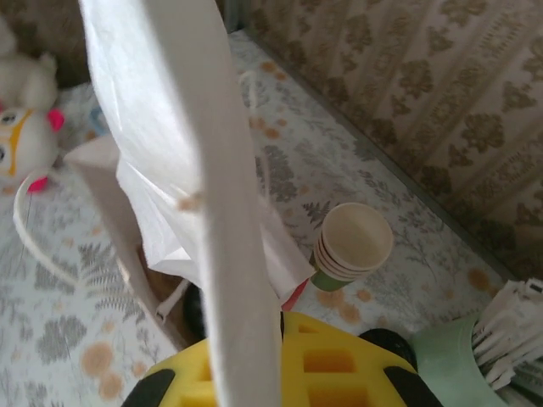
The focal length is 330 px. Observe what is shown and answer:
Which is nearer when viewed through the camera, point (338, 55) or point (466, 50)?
point (466, 50)

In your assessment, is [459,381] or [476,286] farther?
[476,286]

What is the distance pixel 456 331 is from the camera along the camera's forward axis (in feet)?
1.273

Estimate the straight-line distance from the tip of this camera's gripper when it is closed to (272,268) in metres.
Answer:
0.163

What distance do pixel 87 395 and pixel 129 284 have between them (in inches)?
11.36

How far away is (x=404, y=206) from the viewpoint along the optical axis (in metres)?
0.623

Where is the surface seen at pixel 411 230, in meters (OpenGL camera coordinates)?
(0.248, -0.049, -0.598)

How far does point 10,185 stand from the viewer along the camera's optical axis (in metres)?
0.546

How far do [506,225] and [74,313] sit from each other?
70.0 centimetres

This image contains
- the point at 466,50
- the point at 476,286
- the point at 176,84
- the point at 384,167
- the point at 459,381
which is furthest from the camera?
the point at 384,167

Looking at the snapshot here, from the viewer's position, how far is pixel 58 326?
452 mm

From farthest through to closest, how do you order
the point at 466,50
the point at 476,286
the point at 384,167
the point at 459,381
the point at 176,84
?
1. the point at 384,167
2. the point at 476,286
3. the point at 466,50
4. the point at 459,381
5. the point at 176,84

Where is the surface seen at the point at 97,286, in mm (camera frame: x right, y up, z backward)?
(-261, -123, -485)

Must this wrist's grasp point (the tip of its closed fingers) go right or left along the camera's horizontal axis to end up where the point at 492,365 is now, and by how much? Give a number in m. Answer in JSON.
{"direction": "right", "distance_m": 0.217}

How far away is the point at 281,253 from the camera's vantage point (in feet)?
0.852

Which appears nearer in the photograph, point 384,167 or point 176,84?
point 176,84

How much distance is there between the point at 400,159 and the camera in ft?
2.242

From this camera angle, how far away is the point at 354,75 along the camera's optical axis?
26.41 inches

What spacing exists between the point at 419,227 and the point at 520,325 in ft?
1.011

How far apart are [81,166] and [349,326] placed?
417mm

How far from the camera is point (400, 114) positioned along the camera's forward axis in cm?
62.8

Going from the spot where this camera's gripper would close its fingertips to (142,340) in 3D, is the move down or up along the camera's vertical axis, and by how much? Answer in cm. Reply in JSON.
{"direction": "down", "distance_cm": 15.5}

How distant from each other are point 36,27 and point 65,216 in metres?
0.375

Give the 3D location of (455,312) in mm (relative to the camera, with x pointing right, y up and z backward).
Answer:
(293, -177, -531)

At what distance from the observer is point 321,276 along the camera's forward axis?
464mm

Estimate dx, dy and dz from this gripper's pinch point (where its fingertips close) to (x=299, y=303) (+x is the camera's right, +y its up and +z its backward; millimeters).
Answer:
(37, -119, -415)

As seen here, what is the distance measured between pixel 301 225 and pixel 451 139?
0.300 meters
